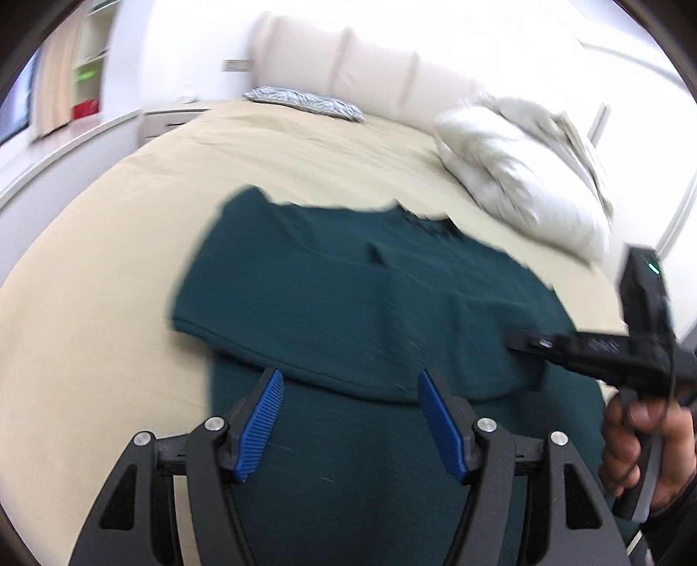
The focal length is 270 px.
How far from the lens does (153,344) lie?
0.152m

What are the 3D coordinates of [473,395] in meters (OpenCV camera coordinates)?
(0.098, 0.075, 0.183)

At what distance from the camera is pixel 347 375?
168mm

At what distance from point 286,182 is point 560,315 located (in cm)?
49.1

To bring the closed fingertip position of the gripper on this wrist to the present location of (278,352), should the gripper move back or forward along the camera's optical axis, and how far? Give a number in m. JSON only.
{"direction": "forward", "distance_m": 0.033}

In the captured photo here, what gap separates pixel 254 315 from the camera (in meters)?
0.175

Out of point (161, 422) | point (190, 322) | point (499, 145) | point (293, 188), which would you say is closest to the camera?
point (161, 422)

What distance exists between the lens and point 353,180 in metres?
0.456

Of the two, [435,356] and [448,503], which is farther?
[435,356]

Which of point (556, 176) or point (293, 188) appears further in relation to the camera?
point (556, 176)

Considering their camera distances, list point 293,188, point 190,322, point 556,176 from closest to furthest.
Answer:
1. point 190,322
2. point 293,188
3. point 556,176

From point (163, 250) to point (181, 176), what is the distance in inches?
7.90

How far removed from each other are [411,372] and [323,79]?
63.95 inches

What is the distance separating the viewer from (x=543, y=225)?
493mm

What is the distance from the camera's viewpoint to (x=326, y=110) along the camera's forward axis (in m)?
1.006

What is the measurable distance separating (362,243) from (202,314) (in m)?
0.181

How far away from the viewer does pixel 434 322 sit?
0.220 m

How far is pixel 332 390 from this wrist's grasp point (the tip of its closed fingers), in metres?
0.043

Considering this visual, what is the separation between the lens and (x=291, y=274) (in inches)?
8.25

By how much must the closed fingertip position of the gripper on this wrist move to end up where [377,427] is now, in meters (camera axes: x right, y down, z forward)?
(0.019, 0.047, 0.025)

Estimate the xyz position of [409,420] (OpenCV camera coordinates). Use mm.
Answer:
(41, 81, 164)

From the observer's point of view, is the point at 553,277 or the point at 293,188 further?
the point at 553,277

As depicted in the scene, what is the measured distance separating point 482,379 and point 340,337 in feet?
0.401

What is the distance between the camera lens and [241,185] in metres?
0.337

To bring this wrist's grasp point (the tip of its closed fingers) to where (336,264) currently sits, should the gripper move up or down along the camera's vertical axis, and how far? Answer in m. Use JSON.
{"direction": "up", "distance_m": 0.065}

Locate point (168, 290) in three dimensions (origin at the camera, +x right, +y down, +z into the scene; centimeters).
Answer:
(-15.0, -0.8, 18.6)

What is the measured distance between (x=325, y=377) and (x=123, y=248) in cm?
24.4
